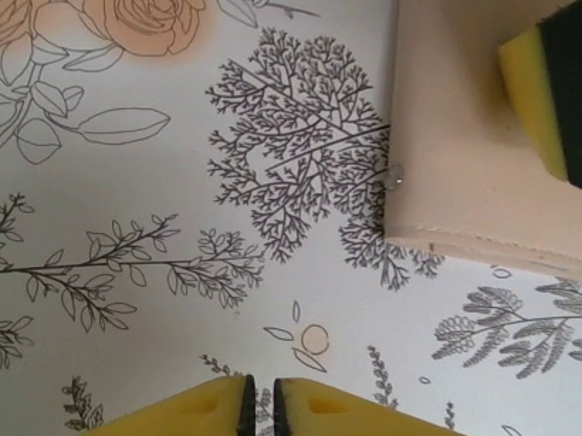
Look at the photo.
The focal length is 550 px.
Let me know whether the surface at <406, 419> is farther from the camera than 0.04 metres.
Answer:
yes
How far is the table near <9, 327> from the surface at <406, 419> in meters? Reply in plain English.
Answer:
Around 0.080 metres.
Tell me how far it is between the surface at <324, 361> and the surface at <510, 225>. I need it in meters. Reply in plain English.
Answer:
I'd say 0.061 metres.
